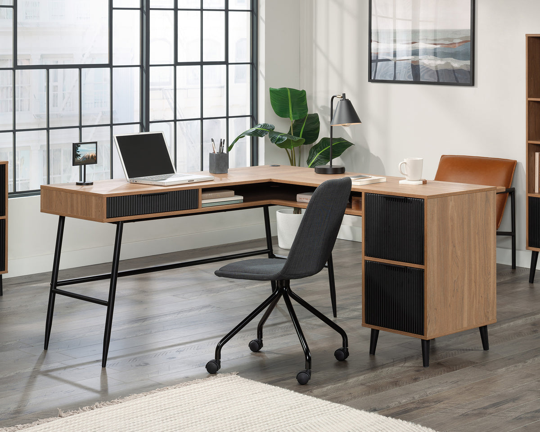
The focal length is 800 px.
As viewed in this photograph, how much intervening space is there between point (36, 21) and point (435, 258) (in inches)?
149

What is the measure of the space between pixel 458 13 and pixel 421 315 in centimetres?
343

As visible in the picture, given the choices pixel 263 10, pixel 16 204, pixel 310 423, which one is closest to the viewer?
pixel 310 423

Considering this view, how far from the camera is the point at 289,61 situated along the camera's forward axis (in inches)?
305

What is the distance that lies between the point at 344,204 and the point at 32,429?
1.70m

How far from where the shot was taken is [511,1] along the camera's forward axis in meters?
6.09

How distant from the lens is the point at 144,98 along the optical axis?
6828 mm

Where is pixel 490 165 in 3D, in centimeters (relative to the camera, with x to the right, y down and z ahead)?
(172, -39, 625)

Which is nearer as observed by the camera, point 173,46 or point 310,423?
point 310,423

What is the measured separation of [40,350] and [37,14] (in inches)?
116

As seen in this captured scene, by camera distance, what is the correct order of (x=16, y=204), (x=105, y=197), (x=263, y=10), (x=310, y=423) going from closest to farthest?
(x=310, y=423) < (x=105, y=197) < (x=16, y=204) < (x=263, y=10)

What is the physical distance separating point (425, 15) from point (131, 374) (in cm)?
421

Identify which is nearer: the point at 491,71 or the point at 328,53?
the point at 491,71

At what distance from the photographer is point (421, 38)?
6.74 meters

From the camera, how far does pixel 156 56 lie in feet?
22.6

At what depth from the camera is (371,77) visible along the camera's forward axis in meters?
7.20

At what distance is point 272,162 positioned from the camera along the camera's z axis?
7.74 meters

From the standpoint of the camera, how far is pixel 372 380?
3.76 m

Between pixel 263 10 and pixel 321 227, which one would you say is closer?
pixel 321 227

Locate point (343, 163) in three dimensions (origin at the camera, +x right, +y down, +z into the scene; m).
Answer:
(0.69, -0.49, 7.56)

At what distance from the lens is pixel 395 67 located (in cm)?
700

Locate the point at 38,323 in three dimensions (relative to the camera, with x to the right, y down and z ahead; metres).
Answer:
(-1.38, 0.64, 4.77)

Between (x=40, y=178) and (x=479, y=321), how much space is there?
3665 millimetres
